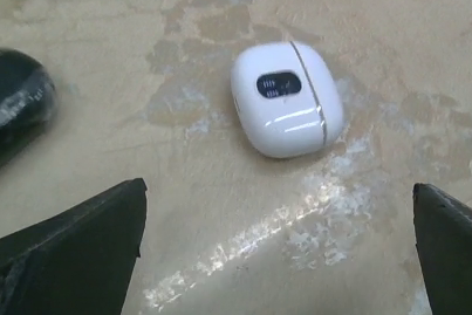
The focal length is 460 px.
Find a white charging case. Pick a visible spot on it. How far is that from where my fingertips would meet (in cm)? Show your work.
Where the fingertips would meet: pixel (277, 199), depth ≈ 14.8 cm
White charging case: pixel (288, 103), depth ≈ 18.6 cm
Ahead = object depth − fingertip depth = 18.6 − 14.8 = 3.8 cm
Right of the fingertips ≈ 0.3 cm
Down from the fingertips ≈ -3.3 cm
Total distance = √(ahead² + right² + down²) = √(3.8² + 0.3² + (-3.3)²) = 5.0 cm
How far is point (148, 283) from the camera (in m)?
0.16
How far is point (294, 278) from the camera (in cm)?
17.8
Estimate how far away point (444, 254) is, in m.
0.12
